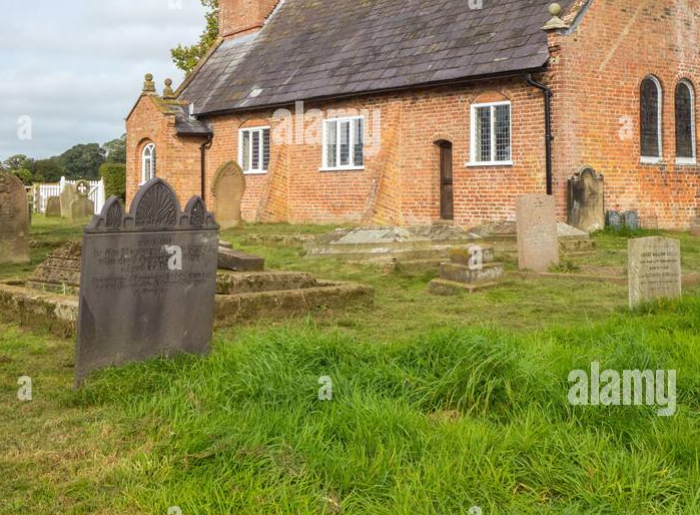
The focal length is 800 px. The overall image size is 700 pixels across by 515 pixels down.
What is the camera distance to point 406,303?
10001 mm

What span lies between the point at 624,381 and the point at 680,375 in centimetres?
49

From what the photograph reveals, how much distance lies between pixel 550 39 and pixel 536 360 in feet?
45.4

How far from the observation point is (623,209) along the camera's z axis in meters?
18.9

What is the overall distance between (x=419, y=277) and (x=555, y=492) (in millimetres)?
8475

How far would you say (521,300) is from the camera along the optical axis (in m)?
9.88

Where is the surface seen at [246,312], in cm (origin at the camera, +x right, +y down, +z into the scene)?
(-108, 56, 846)

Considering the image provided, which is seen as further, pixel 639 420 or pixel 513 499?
pixel 639 420

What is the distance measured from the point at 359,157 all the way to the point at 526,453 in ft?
62.3

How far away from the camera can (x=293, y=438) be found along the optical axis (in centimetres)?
438

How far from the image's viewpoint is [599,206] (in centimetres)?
1790

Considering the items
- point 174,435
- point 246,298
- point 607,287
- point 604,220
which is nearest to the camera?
point 174,435

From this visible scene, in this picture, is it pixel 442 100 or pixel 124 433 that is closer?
pixel 124 433

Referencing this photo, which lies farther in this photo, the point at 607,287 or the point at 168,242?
the point at 607,287

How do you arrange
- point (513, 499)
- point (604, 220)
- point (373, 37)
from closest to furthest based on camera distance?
point (513, 499), point (604, 220), point (373, 37)

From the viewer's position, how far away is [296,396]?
16.3 feet

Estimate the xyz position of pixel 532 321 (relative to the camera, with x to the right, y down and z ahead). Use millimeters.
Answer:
(1862, 635, 8379)

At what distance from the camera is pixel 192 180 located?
94.1ft

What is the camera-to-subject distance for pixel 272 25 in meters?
30.3

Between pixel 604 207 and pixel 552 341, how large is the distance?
13022 mm

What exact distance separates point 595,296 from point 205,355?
552 centimetres

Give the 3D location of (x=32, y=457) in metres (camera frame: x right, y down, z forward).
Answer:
(-1.73, 1.08, 4.45)

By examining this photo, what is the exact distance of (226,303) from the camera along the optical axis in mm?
8300
